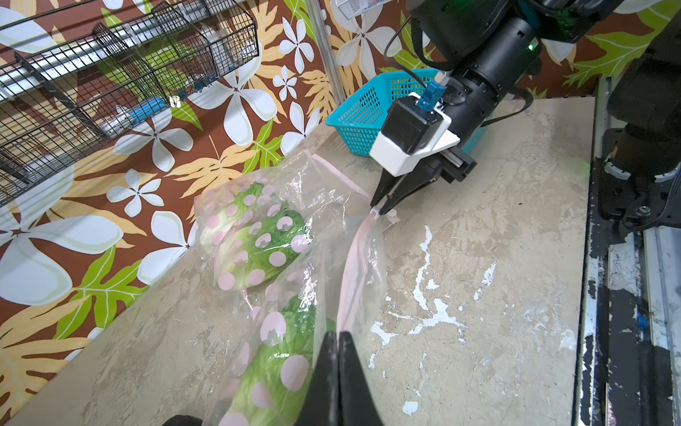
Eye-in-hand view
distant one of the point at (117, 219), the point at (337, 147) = point at (337, 147)
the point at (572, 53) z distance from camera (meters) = 0.52
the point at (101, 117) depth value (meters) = 0.46
